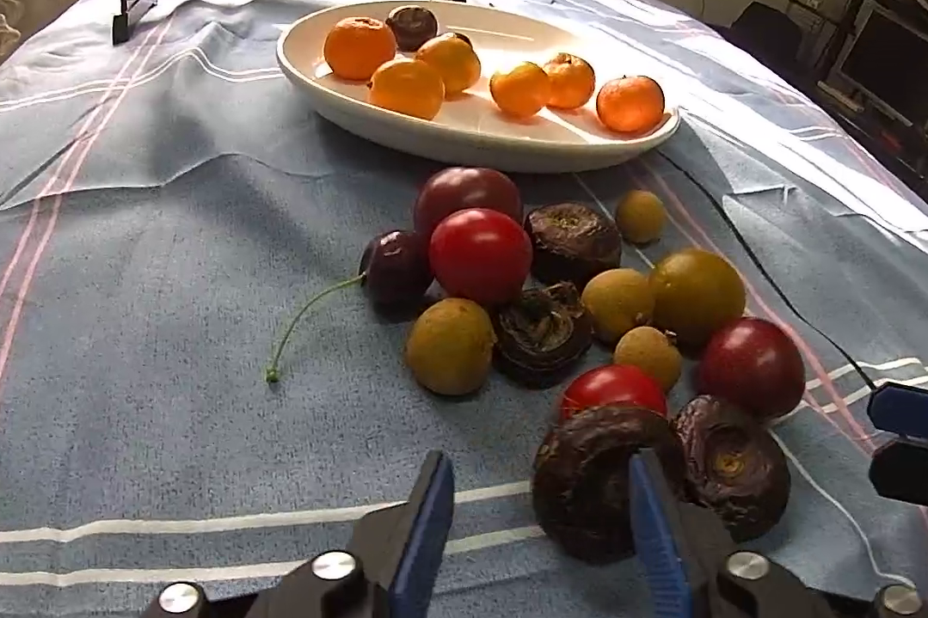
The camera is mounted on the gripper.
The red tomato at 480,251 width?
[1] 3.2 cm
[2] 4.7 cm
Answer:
1
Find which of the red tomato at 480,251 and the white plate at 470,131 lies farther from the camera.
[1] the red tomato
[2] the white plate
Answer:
2
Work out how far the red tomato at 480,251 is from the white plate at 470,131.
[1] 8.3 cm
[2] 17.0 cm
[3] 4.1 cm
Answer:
1
